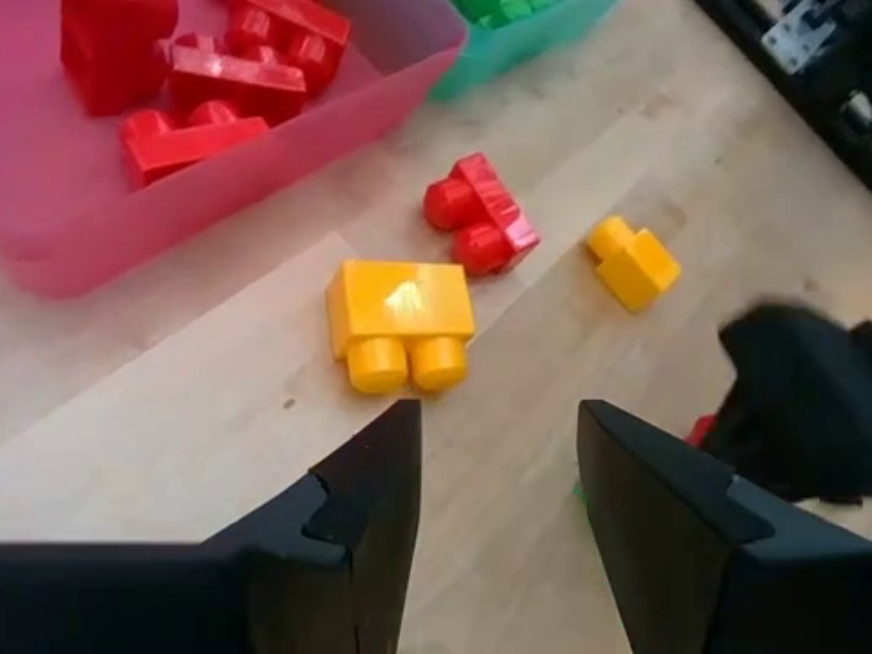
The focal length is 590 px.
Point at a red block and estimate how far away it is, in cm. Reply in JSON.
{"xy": [471, 206], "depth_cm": 33.3}
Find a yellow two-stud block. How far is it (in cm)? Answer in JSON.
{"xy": [398, 302], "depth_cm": 28.1}
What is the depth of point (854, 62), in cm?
57.8
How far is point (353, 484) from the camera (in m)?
0.07
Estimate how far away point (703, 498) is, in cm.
6.7
